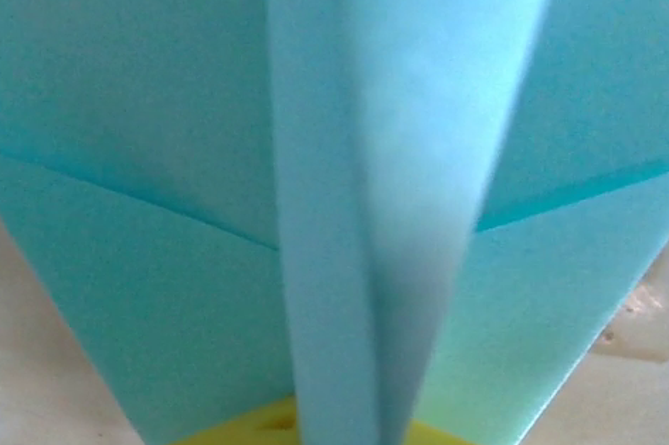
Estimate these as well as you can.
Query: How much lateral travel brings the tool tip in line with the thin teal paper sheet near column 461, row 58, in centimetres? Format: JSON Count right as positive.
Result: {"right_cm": 1.8}
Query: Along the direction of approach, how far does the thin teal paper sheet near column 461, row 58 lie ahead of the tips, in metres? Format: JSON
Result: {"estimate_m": 0.007}
